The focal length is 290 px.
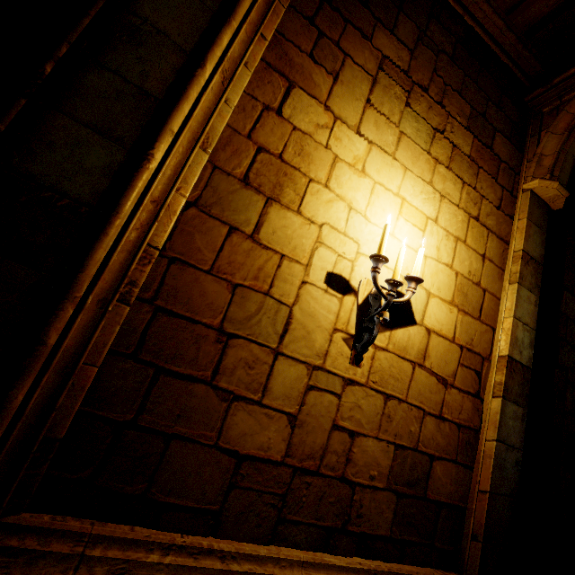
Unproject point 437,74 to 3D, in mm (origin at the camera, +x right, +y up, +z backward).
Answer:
(1445, 2061, -2777)

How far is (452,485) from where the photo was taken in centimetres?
222

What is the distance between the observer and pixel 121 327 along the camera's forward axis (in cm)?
147

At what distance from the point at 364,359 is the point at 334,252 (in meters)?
0.78

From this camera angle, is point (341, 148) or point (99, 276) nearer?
point (99, 276)

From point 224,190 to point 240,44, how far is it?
97 centimetres

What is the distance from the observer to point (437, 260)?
8.07 feet

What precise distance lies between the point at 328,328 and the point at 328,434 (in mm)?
679

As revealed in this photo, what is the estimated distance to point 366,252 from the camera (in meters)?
2.15

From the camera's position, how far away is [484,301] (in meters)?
2.63

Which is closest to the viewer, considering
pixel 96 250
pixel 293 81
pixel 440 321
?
pixel 96 250

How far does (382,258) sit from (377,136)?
3.69 ft

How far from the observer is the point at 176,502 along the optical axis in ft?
4.83

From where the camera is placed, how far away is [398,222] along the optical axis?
7.60ft

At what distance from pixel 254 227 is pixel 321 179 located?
2.13ft

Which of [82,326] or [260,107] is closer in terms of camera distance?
[82,326]

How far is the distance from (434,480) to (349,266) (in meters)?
1.73

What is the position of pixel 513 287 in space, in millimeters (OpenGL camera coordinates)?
(2129, -4, -2709)

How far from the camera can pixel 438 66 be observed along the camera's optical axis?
2803mm

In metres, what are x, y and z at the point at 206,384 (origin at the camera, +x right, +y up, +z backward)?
(-0.45, -0.54, -1.60)

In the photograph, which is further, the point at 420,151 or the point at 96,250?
the point at 420,151

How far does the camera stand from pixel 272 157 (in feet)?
6.35

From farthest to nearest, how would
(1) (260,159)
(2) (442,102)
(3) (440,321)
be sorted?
(2) (442,102), (3) (440,321), (1) (260,159)
